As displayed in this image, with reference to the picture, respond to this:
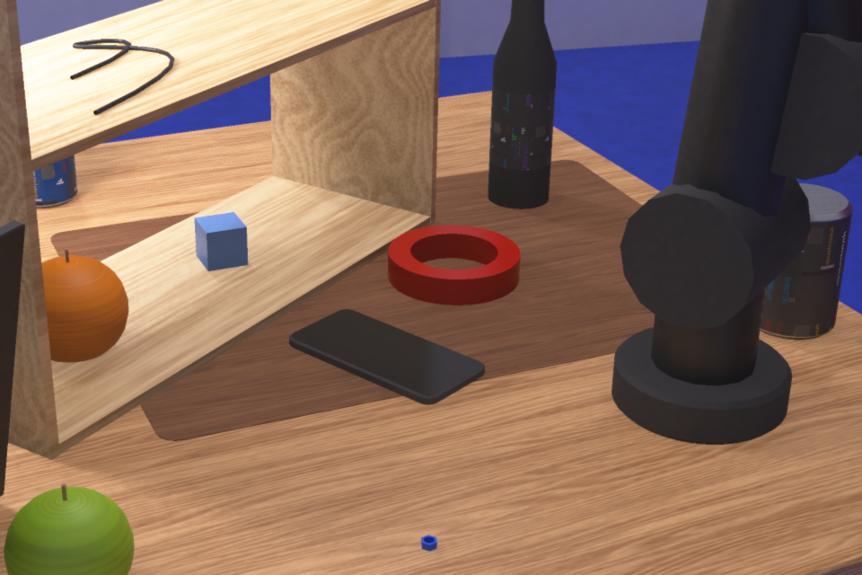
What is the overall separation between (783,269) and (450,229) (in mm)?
365

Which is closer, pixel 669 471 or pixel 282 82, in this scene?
pixel 669 471

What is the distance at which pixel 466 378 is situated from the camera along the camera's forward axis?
1140mm

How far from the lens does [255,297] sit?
1.255 meters

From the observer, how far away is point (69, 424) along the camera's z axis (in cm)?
106.5

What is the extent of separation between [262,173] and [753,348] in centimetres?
62.0

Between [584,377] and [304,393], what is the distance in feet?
0.705

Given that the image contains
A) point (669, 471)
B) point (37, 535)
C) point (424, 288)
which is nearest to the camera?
point (37, 535)

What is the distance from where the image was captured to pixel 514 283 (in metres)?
1.297

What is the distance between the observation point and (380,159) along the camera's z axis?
4.678 ft

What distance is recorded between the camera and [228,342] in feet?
3.891

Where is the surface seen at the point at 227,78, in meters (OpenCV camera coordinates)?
(-0.149, -0.153, 1.109)

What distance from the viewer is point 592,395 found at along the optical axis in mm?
1137

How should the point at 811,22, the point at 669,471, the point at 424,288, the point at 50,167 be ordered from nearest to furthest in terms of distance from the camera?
the point at 811,22
the point at 669,471
the point at 424,288
the point at 50,167

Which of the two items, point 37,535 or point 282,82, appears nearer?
point 37,535

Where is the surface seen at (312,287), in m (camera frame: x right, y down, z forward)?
(-0.100, 0.000, 1.276)

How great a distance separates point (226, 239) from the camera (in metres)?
1.294

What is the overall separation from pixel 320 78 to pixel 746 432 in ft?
1.866

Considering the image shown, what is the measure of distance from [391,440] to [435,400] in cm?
6.0

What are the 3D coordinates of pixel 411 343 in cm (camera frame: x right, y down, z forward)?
(-1.5, 4.4, 118.7)

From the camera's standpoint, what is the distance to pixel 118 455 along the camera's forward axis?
104.7 cm

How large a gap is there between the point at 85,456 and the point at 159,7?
424 millimetres
